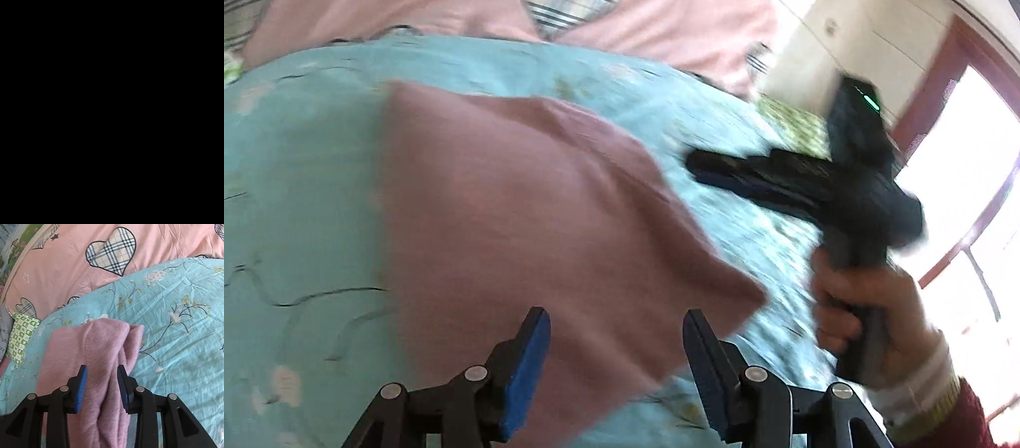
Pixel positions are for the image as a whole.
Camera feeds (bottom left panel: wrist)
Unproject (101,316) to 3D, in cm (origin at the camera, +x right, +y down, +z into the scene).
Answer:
(-3.1, -5.7, 33.3)

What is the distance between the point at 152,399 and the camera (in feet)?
0.214

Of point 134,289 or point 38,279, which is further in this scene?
point 38,279

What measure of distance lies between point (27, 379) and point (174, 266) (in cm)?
71.5

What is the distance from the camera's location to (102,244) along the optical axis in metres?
0.301

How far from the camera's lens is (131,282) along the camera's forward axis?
32.9cm

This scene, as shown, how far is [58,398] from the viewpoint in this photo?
0.203 ft

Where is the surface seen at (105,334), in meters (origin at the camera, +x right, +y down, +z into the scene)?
(-0.013, -0.004, 0.219)

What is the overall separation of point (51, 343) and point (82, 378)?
0.749ft

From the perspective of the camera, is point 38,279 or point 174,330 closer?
point 174,330

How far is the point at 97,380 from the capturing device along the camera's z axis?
15.4cm

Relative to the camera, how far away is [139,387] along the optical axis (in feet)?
0.263

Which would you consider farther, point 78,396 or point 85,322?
point 85,322

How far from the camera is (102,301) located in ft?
1.189

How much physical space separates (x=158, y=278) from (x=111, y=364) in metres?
0.277

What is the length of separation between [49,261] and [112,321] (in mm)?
389

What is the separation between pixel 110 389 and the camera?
144 millimetres

